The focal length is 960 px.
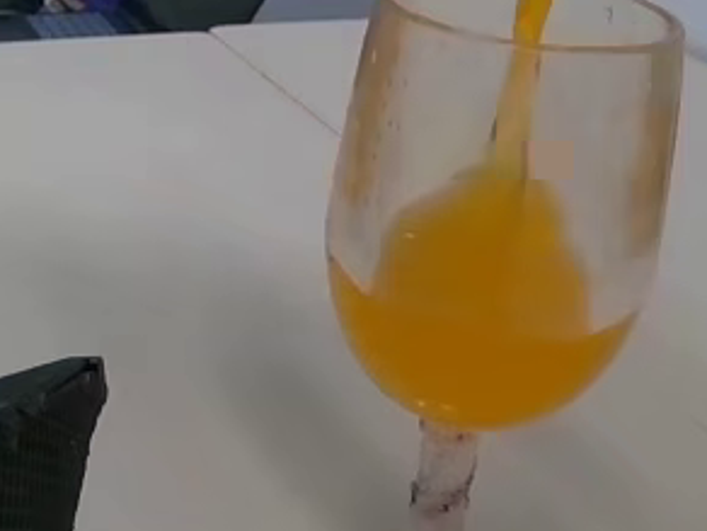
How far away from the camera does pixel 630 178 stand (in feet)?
0.573

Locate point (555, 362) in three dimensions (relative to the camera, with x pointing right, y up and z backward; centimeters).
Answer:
(3.9, -1.9, -18.4)

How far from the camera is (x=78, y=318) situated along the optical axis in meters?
0.367

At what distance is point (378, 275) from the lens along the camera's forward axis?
7.23 inches

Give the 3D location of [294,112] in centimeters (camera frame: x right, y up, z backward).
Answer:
(-3.6, 9.4, -59.4)

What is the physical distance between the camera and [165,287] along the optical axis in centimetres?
39.3

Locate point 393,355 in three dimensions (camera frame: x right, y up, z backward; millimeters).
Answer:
(8, -18, -188)

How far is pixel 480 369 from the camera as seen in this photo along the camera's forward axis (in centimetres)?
18.3

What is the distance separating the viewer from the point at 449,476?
0.685 ft

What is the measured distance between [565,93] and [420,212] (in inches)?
1.30

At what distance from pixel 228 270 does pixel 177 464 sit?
0.123 meters

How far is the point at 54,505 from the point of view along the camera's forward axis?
8.5 centimetres

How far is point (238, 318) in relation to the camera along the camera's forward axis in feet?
1.240

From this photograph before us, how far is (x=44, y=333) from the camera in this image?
356 mm
